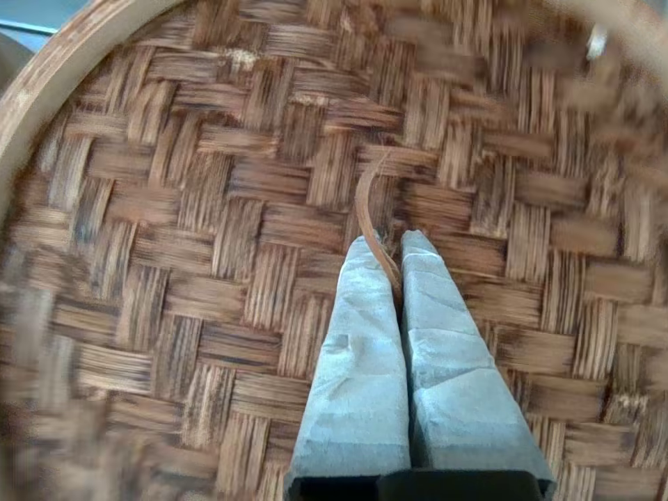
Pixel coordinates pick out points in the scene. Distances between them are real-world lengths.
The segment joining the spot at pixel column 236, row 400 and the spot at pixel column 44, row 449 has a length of 6.7 cm.
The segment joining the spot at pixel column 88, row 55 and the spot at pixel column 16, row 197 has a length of 5.7 cm.
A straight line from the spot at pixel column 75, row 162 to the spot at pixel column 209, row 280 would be 6.5 cm long.
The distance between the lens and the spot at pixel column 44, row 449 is 15.6 cm.
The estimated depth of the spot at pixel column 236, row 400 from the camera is 15.4 cm.
